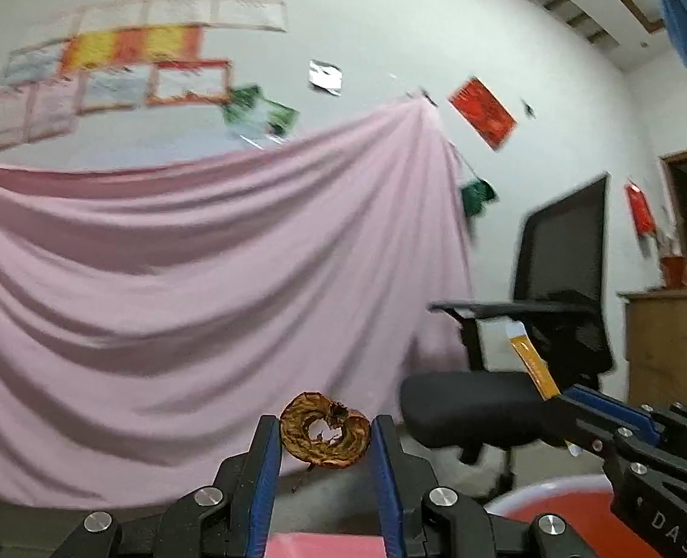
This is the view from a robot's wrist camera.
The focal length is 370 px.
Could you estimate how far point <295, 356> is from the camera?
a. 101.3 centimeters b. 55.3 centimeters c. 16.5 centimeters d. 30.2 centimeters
a
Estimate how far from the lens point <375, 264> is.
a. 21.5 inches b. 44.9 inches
b
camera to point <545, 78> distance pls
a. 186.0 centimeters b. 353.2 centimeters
a
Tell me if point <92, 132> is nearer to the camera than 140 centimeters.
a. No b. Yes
b
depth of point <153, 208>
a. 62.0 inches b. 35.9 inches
b
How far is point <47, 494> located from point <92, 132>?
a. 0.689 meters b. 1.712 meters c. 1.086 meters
c
